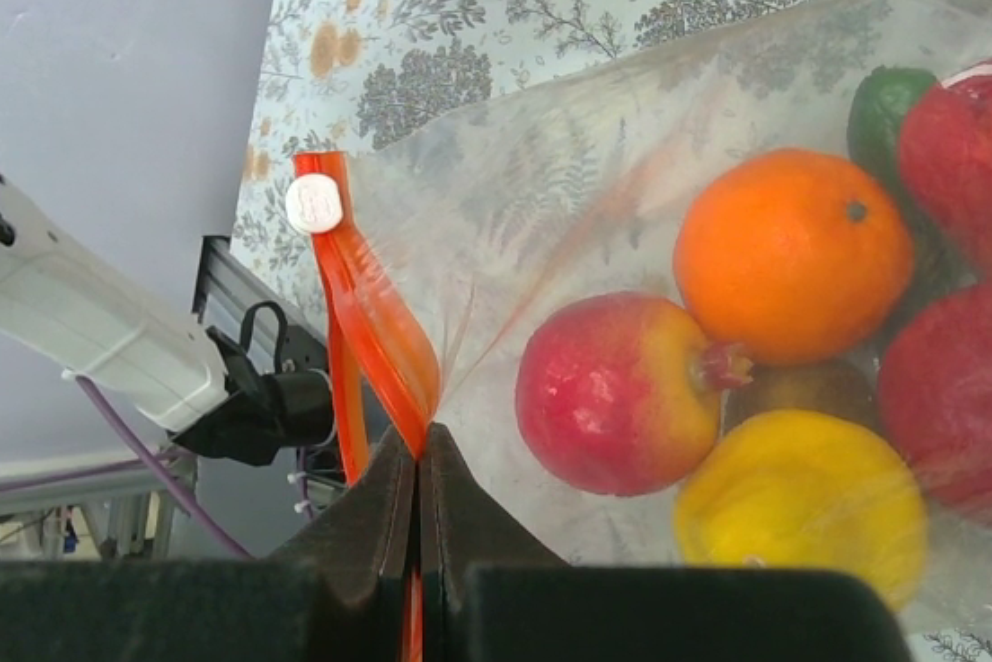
Is the red pomegranate near <620, 393> the wrong answer to 'which is more to the right in this image, the red pomegranate near <620, 393> or the yellow fruit near <800, 509>?'
[a] no [b] yes
[b] yes
If a curtain were drawn across the photo starting from the left edge, would the yellow fruit near <800, 509> be hidden before the centre is?
[a] yes [b] no
[b] no
